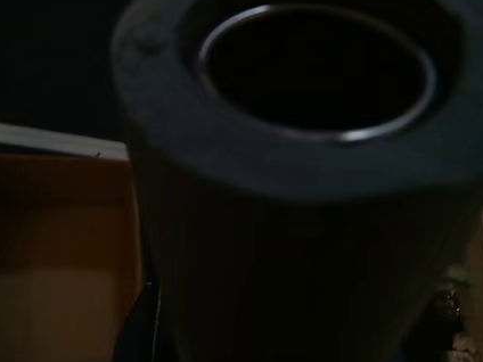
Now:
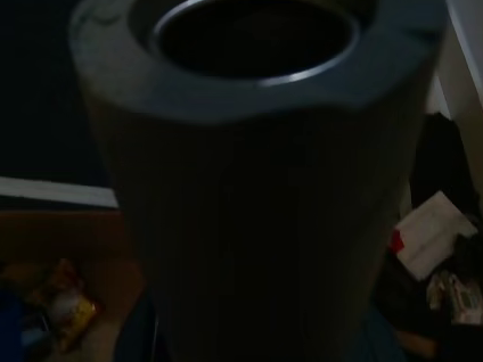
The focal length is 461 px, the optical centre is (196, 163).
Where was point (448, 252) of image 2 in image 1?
hidden
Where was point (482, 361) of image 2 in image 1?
[422, 316]
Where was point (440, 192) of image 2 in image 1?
hidden
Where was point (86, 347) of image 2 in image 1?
[38, 293]
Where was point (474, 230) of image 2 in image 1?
hidden
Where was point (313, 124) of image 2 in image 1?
on the gripper
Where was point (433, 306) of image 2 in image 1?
hidden
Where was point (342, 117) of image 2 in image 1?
on the gripper
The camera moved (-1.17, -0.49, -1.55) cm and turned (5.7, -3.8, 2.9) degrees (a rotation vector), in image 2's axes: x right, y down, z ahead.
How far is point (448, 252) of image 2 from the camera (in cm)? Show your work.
Match in image 1: hidden, so can't triangulate
Estimated depth: about 83.8 cm
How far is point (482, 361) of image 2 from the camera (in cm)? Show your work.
Match in image 1: (422, 316)
Lens distortion: small
Corrected for the turn = (422, 316) rotated by (-5.7, 3.8, -2.9) degrees = (481, 362)
Disparity in x = 481 - 482 = -1 px, too small to triangulate
Estimated depth: about 75.1 cm
